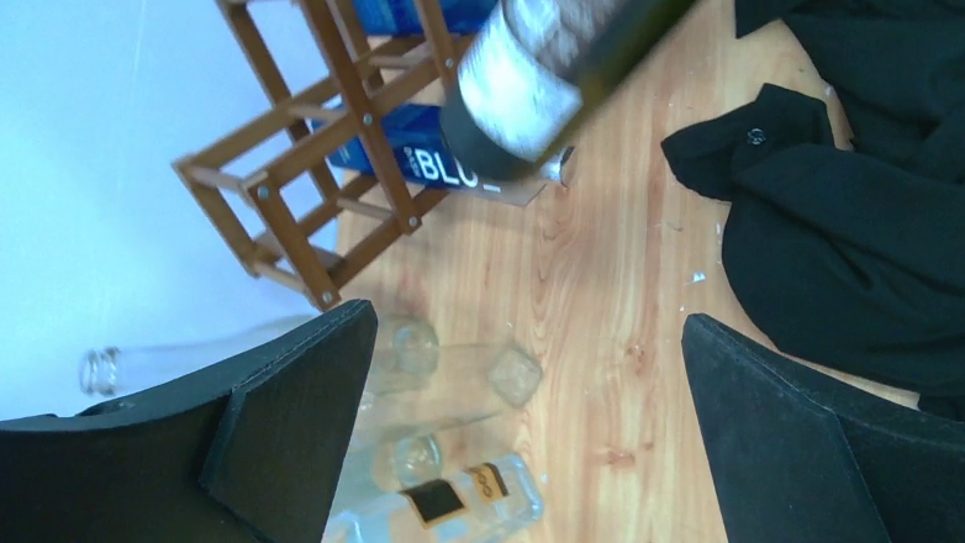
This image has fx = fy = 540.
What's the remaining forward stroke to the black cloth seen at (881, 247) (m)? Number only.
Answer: 0.125
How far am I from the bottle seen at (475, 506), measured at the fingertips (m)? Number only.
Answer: 0.336
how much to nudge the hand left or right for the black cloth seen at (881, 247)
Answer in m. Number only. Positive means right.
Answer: +0.206
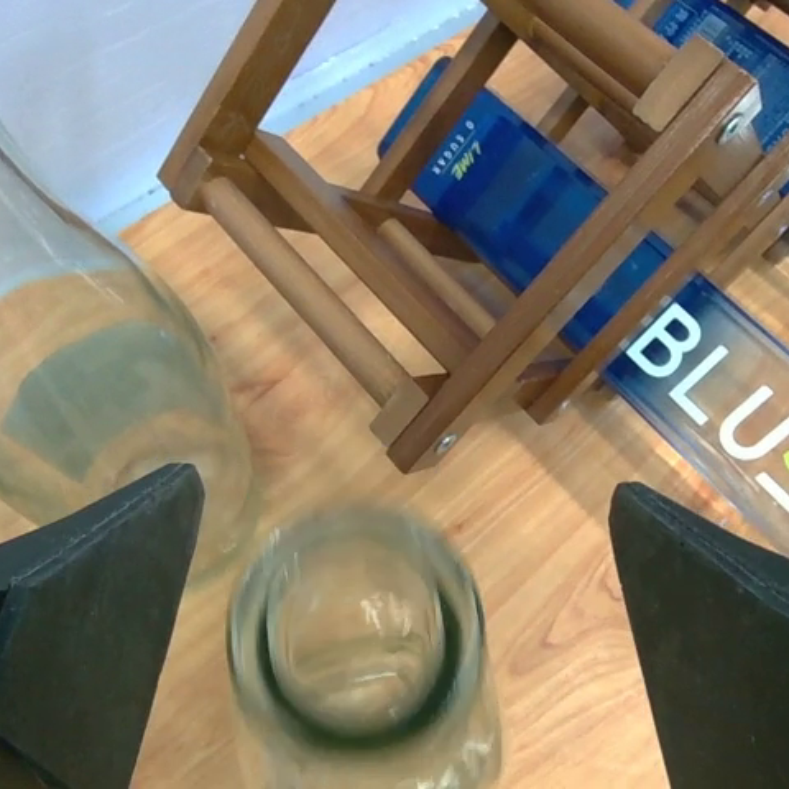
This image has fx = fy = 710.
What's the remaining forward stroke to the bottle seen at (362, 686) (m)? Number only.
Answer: 0.024
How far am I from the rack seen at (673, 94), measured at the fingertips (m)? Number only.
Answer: 0.103
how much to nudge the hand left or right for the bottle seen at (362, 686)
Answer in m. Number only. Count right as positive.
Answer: -0.020
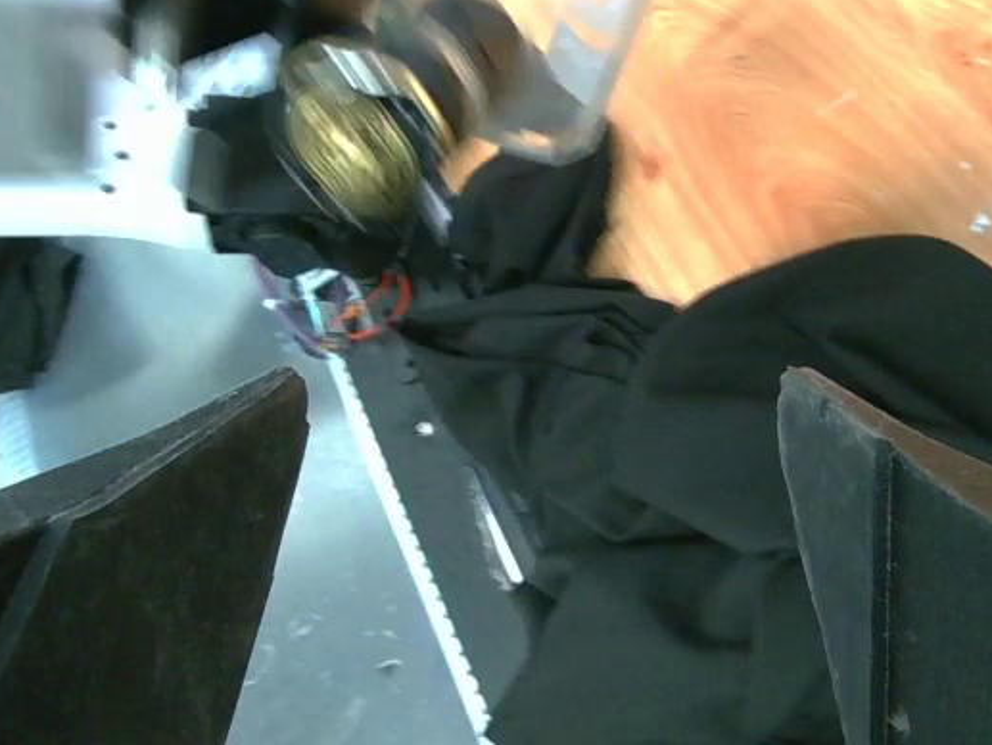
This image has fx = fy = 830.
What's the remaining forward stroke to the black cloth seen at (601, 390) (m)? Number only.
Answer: 0.145
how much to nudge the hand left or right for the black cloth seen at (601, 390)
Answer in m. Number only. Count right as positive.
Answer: +0.019
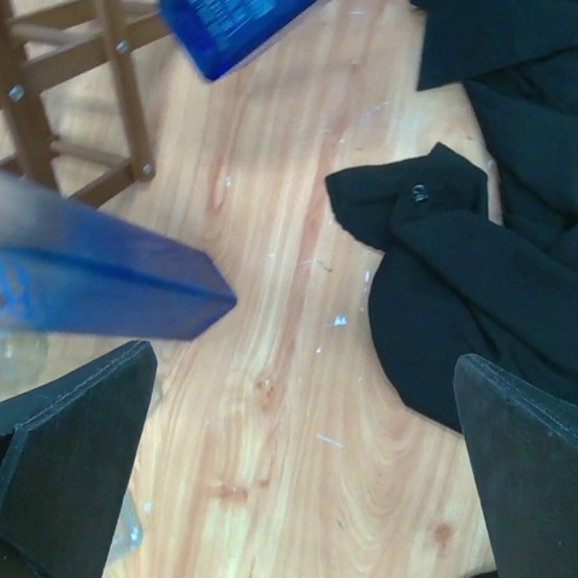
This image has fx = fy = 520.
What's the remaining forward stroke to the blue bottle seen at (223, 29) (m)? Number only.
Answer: 0.238
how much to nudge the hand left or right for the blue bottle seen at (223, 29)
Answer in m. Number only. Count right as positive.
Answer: -0.053
